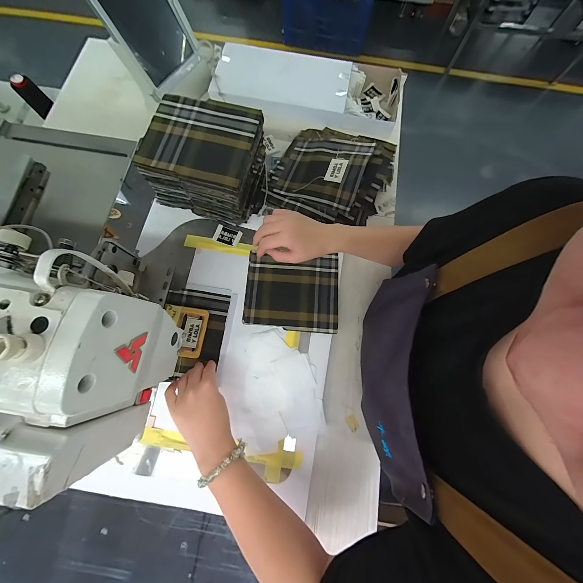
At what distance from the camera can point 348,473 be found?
41.9cm

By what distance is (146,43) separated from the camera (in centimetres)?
46.0

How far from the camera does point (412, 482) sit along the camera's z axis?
245mm

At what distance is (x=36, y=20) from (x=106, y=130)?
2.006 metres

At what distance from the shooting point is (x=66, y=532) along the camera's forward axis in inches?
14.10

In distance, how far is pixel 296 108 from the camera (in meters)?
0.535

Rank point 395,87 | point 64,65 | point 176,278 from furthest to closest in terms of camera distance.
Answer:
point 64,65 > point 395,87 > point 176,278

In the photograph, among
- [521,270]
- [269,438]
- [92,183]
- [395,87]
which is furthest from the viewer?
[395,87]

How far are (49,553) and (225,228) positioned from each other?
55.7 cm

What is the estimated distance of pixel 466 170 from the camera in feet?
5.399

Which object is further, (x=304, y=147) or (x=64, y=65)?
(x=64, y=65)

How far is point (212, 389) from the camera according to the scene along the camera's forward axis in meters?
0.338

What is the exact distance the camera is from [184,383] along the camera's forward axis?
0.356 meters

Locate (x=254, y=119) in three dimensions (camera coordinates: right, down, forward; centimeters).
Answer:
(-6.1, -27.7, 39.6)

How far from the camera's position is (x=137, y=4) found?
427 millimetres

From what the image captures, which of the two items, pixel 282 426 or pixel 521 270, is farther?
pixel 282 426

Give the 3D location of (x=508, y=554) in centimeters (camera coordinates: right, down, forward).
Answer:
(14.3, 17.3, 16.1)

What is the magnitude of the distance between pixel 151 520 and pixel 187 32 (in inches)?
34.83

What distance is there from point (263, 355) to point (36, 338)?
294 mm

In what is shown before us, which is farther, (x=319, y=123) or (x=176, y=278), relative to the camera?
(x=319, y=123)

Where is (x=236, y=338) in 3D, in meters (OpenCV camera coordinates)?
(-0.097, 0.082, 0.429)

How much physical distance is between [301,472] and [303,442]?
43 mm

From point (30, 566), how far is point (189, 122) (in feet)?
2.258
